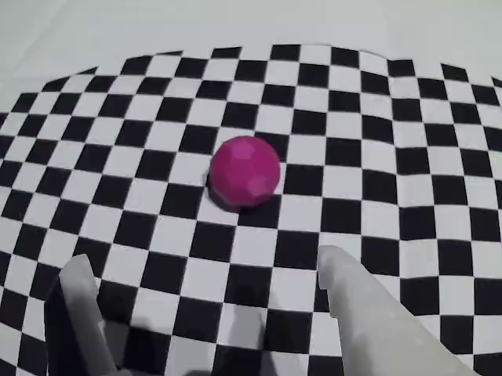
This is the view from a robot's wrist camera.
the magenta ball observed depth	8 inches
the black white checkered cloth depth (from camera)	9 inches
